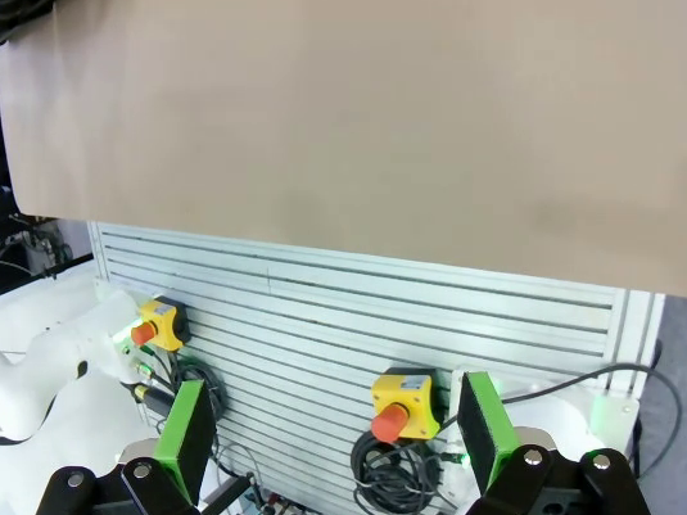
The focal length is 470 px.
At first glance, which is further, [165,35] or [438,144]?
[165,35]

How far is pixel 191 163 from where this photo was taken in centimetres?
50.5

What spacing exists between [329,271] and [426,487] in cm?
35.6

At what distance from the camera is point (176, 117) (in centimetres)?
49.5

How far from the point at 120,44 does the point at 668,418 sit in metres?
1.592

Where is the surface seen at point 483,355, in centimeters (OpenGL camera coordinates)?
(17.3, -12.0, -55.1)

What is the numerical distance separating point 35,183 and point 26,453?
0.737 metres

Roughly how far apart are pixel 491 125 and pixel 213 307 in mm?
597

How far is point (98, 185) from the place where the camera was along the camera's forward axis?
62.2 centimetres

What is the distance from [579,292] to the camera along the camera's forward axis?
465 millimetres

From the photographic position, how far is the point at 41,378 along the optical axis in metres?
0.697

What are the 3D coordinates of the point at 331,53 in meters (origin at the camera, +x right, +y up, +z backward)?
(-0.009, 0.176, -0.376)

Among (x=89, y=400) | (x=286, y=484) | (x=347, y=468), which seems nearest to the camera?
(x=347, y=468)

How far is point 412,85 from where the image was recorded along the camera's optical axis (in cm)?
35.2

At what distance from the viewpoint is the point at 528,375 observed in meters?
0.526

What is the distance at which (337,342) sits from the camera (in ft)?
2.192

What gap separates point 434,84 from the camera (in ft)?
1.125

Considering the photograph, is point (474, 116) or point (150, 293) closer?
point (474, 116)

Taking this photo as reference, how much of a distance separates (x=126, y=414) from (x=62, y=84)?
3.041 feet

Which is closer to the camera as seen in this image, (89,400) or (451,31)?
(451,31)

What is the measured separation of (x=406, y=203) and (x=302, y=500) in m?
0.715

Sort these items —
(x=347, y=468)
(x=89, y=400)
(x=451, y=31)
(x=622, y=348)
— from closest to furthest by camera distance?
(x=451, y=31), (x=622, y=348), (x=347, y=468), (x=89, y=400)

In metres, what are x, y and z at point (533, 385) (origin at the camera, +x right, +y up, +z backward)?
(0.232, -0.156, -0.524)
